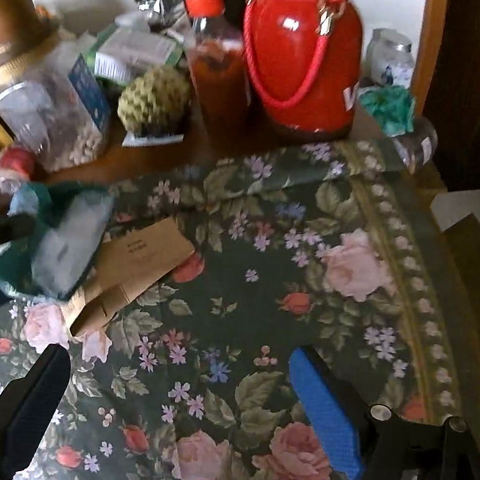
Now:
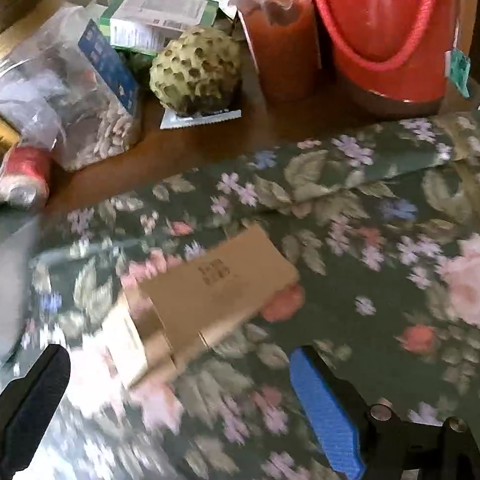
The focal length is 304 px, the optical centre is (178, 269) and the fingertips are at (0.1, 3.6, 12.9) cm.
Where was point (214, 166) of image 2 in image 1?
[154, 175]
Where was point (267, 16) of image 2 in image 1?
[205, 66]
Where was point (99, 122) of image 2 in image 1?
[76, 136]
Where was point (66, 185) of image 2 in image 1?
[44, 182]
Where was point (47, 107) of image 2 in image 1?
[38, 119]
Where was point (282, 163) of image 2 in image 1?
[203, 175]
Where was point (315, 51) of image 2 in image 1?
[245, 91]
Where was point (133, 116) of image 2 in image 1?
[103, 134]
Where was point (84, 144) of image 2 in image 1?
[63, 151]
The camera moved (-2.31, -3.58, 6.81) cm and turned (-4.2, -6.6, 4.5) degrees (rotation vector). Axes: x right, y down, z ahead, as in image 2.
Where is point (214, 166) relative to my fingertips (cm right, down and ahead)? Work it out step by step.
Match in image 1: (154, 175)
Lens distortion: too large to triangulate
Depth ~ 19.6 cm
Right of the camera ~ 2.4 cm
Down from the camera ~ -6.9 cm
From the fingertips = (right, down, depth) - fingertips = (2.4, -6.9, 19.6) - (0.1, 3.6, 12.9) = (2.3, -10.5, 6.7) cm
Between the fingers? no
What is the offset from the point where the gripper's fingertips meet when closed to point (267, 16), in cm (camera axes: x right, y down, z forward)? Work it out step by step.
Match in image 1: (205, 66)
Lens distortion: too large to triangulate
Depth ~ 14.4 cm
Right of the camera ~ 6.0 cm
Down from the camera ~ -17.0 cm
From the fingertips = (right, down, depth) - fingertips = (6.0, -17.0, 14.4) - (0.1, 3.6, 12.9) = (5.9, -20.6, 1.5) cm
Between the fingers? no
